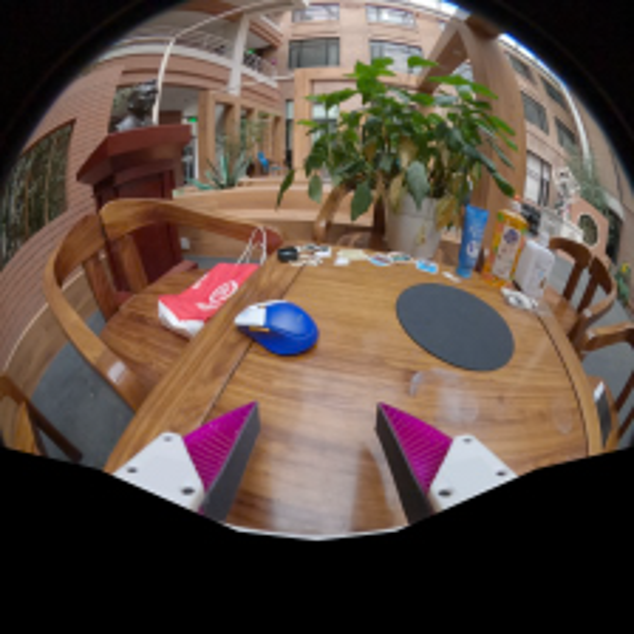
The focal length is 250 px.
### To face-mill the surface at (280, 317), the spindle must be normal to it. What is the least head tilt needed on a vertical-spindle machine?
14 deg

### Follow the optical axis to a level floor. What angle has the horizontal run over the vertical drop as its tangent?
53 deg

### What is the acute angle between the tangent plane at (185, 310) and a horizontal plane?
25 deg

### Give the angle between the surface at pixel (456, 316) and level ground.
1 deg

